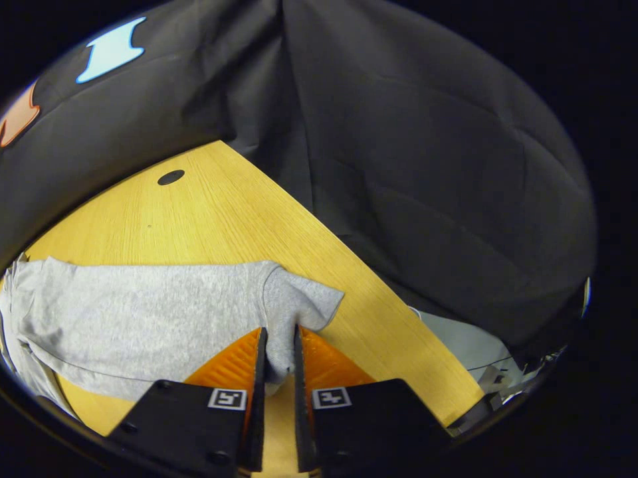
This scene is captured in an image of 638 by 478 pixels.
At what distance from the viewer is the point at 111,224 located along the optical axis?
22.3cm

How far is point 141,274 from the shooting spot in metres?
0.15

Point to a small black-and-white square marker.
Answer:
(227, 399)

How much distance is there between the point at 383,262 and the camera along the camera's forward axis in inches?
29.67

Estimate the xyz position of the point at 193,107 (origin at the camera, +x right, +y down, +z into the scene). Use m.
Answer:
(-0.278, -0.367, 0.350)

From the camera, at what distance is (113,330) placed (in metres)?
0.10

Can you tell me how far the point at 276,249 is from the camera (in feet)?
0.68

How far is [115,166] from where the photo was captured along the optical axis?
0.29 m

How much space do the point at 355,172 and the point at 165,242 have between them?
54.2cm

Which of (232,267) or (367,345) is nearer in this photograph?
(367,345)

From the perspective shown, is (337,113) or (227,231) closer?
(227,231)

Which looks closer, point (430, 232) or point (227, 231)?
point (227, 231)

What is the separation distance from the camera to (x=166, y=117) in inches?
12.46

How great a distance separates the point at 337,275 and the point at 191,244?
0.535 feet

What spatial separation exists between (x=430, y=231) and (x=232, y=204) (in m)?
0.51

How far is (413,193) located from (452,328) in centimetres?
72.8

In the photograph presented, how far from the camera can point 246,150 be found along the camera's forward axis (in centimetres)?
54.7

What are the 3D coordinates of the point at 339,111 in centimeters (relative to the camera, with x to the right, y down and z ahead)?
(7.5, -39.3, 48.6)
